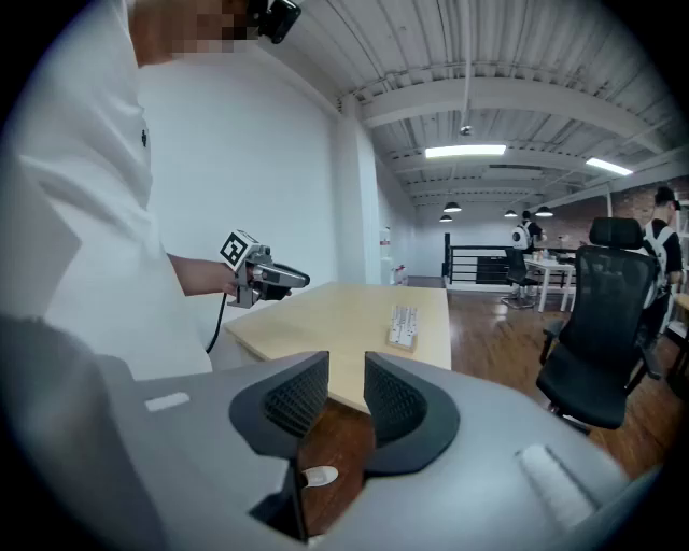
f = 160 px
Question: Measure point (327, 225) to the holder at (406, 324), straight line. (Unit: centimetres) Leave out the unit.
Answer: 122

Question: Which has the larger depth value, point (311, 318) or point (434, 136)?
Answer: point (434, 136)

Question: What is the distance between the camera and the holder at (406, 324), in centimetres? Leave out the unit.
Answer: 51

Question: camera distance: point (286, 186) less than point (367, 135)?
Answer: yes

